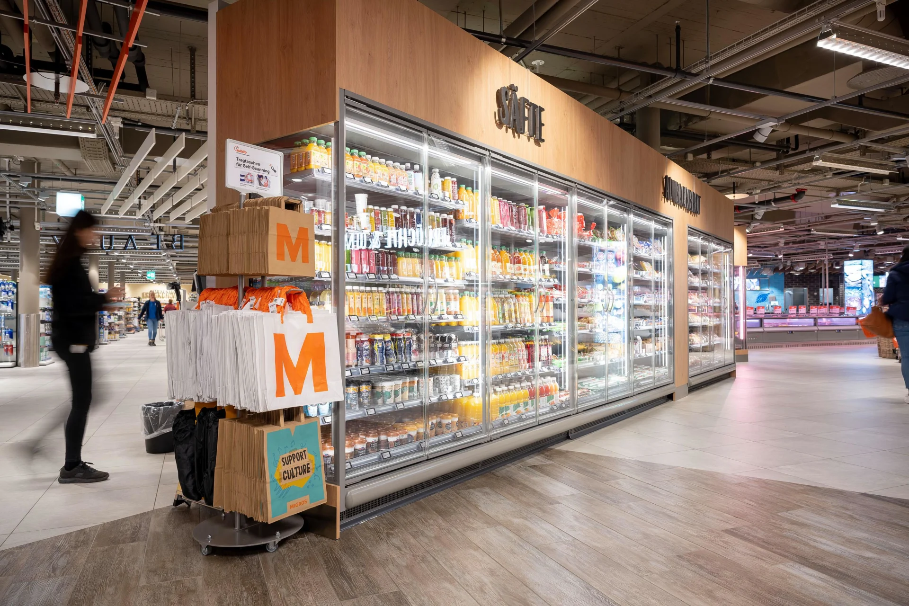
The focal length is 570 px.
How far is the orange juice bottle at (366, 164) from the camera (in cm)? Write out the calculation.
Opposite edges: (364, 152), (365, 177)
Physical size ≈ 16.1 cm
Size in pixels = √((365 − 364)² + (177 − 152)²) = 25 px
Distance = focal length × physical size ÷ size in pixels = 570 × 16.1 ÷ 25 = 367.1 cm
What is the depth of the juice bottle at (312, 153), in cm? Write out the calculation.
Opposite edges: (309, 137), (313, 168)
Physical size ≈ 18.2 cm
Size in pixels = √((313 − 309)² + (168 − 137)²) = 31 px
Distance = focal length × physical size ÷ size in pixels = 570 × 18.2 ÷ 31 = 334.6 cm
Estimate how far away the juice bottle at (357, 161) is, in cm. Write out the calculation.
Opposite edges: (357, 149), (357, 177)
Physical size ≈ 17.6 cm
Size in pixels = 177 − 149 = 28 px
Distance = focal length × physical size ÷ size in pixels = 570 × 17.6 ÷ 28 = 358.3 cm
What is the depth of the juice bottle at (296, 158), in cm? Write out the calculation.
Opposite edges: (297, 141), (297, 171)
Physical size ≈ 18.6 cm
Size in pixels = 171 − 141 = 30 px
Distance = focal length × physical size ÷ size in pixels = 570 × 18.6 ÷ 30 = 353.4 cm
